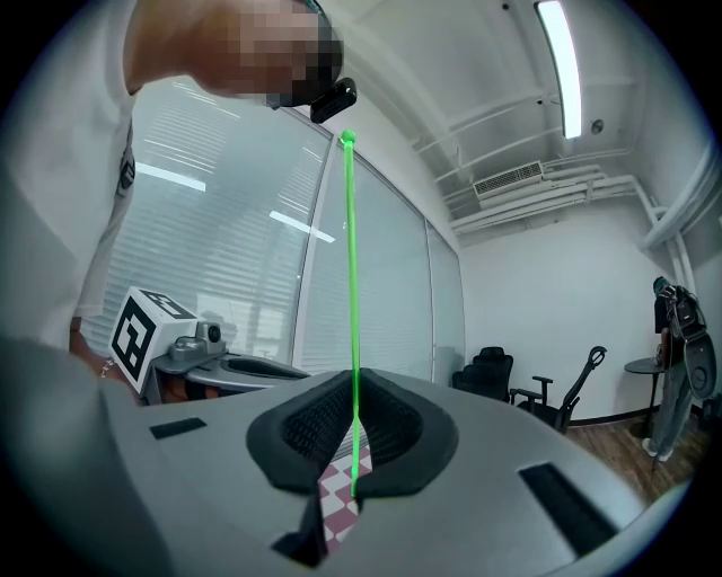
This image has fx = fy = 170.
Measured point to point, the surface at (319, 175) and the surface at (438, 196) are 195.5 centimeters apart.
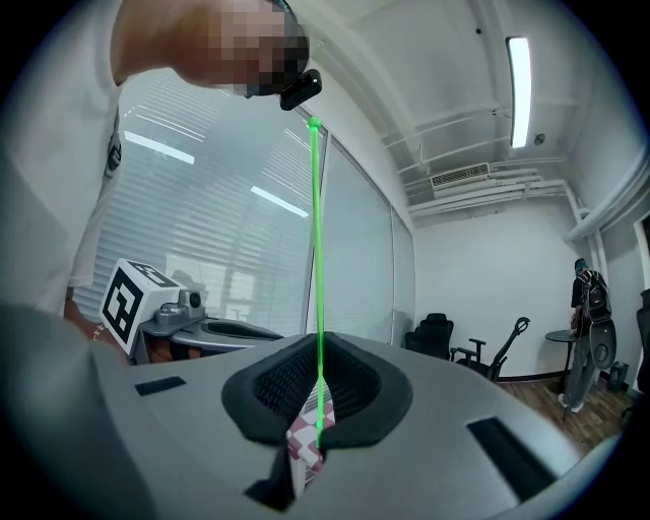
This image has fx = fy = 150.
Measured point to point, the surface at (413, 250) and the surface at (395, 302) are 141.6 centimeters apart.
